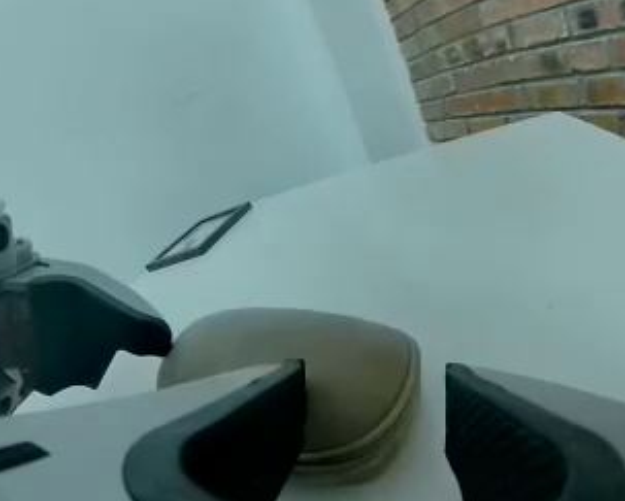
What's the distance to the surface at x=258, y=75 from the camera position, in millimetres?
~776 mm
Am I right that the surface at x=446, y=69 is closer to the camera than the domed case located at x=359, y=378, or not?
no
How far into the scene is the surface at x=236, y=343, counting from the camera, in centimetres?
~15.0 cm
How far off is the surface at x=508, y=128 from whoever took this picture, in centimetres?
~44.7 cm
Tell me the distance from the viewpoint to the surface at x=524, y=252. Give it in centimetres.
~19.2 cm
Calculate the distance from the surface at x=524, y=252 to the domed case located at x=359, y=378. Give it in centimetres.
~15.5 cm
